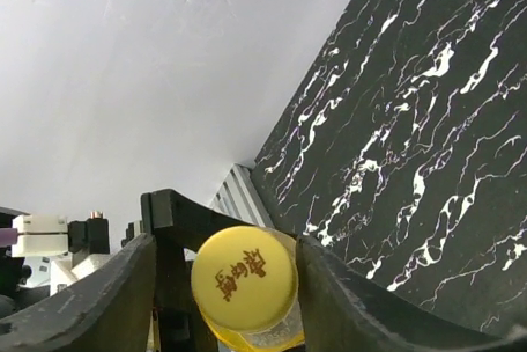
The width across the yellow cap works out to 3 cm.
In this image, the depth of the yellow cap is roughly 13 cm.
